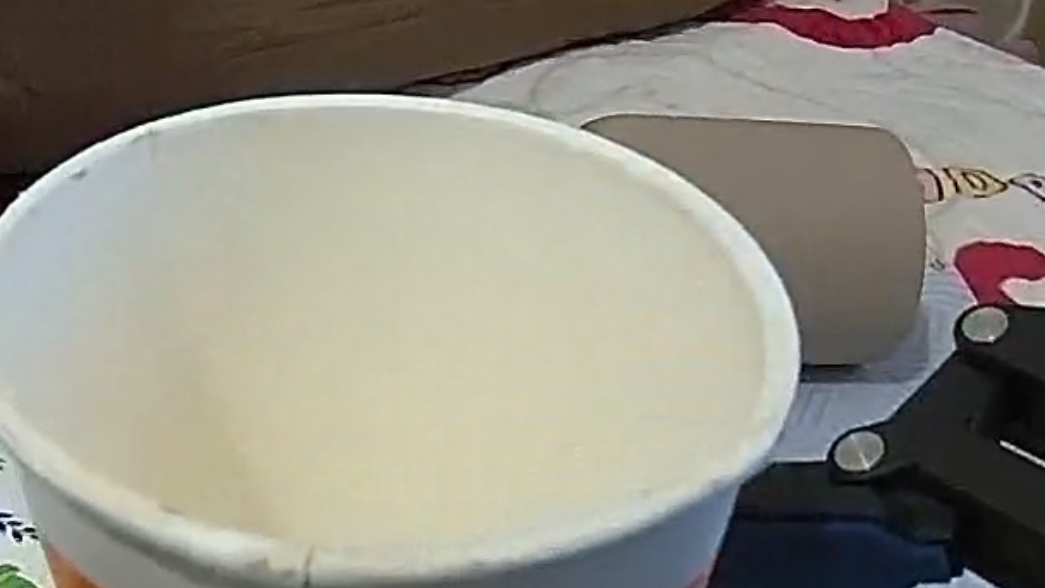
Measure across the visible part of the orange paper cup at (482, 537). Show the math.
True size ~ 5.7 cm
Edges: (43, 542), (722, 535)
Size in pixels = sqrt((722 - 43)**2 + (542 - 535)**2) = 679 px
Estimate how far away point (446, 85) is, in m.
0.637
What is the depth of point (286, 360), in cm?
15.1
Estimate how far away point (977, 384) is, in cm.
15.9
